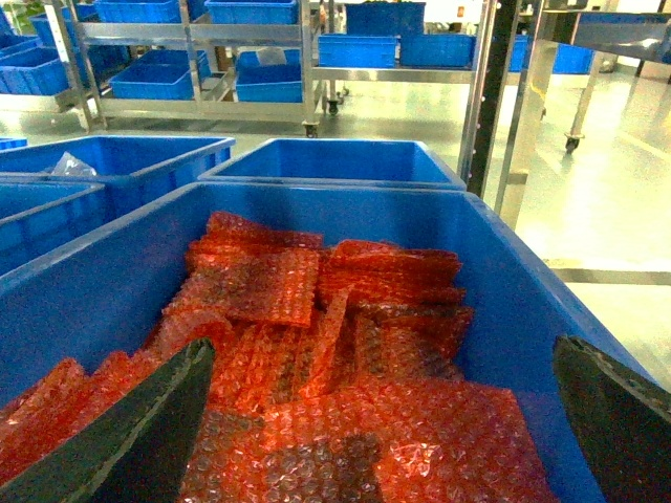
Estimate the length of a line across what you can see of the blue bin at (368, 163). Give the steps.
True span ≈ 34.0 cm
Edges: (233, 159), (446, 166)
Span in pixels = √((446 − 233)² + (166 − 159)²) = 213 px
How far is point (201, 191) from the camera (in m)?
0.514
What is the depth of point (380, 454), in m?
0.226
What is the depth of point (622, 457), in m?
0.080
